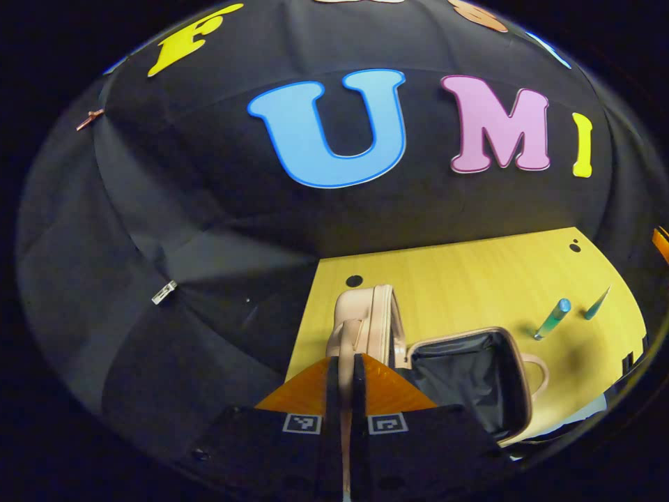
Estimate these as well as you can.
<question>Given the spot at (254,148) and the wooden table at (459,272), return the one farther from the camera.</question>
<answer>the wooden table at (459,272)</answer>
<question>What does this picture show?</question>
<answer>A gripper is handling an open pinkish-beige case on a wood-coloured table, in front of black fabric with colourful letters on it.</answer>
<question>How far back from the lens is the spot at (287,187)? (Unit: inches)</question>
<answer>21.1 inches</answer>
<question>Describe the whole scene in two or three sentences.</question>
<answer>A gripper with orange fingers is holding part of an open pinkish-beige case with a black lining, on a light wood-coloured table. Two slim green and teal items stand on the table near the case. Behind it hangs black fabric decorated with large colourful letters, and a few clips can be seen on the fabric to the left.</answer>
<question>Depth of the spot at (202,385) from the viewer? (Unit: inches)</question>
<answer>18.2 inches</answer>
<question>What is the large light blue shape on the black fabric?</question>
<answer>A letter U</answer>
